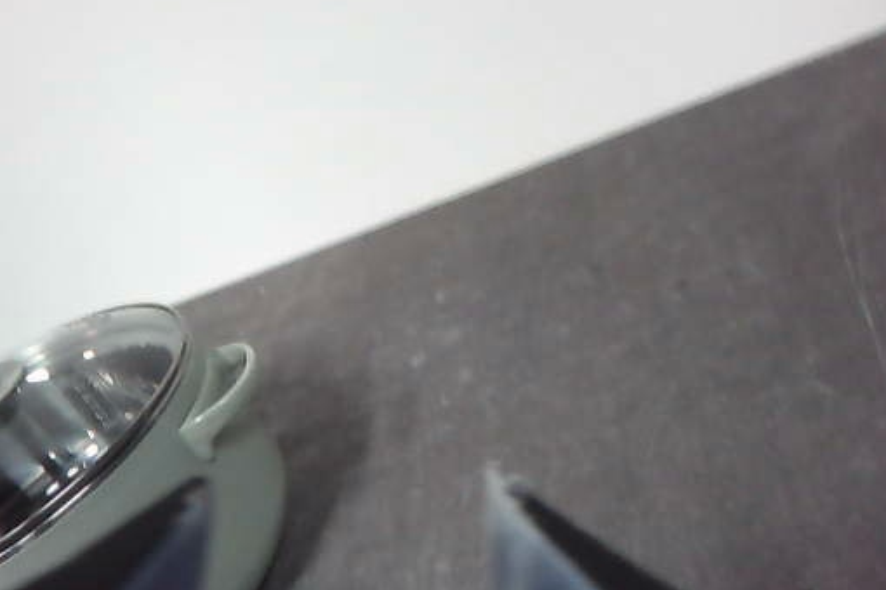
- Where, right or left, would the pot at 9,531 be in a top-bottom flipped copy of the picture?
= left
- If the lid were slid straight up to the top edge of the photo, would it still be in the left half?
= yes
